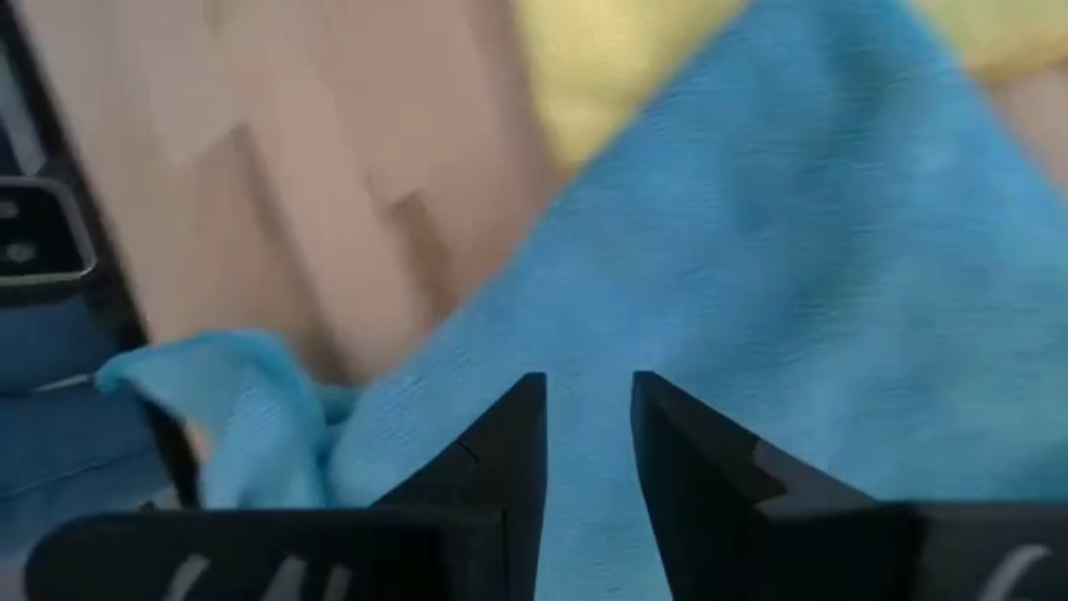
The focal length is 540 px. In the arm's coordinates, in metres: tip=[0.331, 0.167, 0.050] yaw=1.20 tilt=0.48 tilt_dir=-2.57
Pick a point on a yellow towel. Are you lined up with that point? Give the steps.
Yellow towel: pixel (609, 47)
Spot straight below the gripper: (649, 353)
Offset right in the image ≈ -0.013 m
Offset up in the image ≈ 0.087 m
Image right, in the arm's axes = (cos(yaw), sin(yaw)) = (cos(1.20), sin(1.20)) = (0.362, 0.932)
Image up, in the arm's axes = (-sin(yaw), cos(yaw)) = (-0.932, 0.362)
Move = offset right × image right + offset up × image up = -0.013 × (0.362, 0.932) + 0.087 × (-0.932, 0.362) = (-0.086, 0.019) m
Target = tip + move = (0.331, 0.167) + (-0.086, 0.019) = (0.245, 0.186) m
Length of the move = √((-0.086)² + 0.019²) = 0.088 m
Lined up (within 0.02 m)? 0.088 ≥ 0.02, so no
